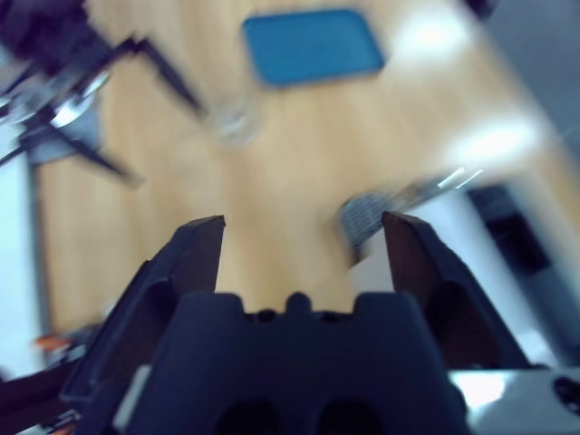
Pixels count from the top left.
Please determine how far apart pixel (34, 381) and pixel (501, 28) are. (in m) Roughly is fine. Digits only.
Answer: 2.36
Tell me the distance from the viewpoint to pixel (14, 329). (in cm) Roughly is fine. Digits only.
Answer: 33
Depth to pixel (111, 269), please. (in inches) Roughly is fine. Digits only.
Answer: 14
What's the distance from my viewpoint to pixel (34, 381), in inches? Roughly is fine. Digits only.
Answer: 7
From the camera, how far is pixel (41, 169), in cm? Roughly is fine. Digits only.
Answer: 39
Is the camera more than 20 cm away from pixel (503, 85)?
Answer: Yes.
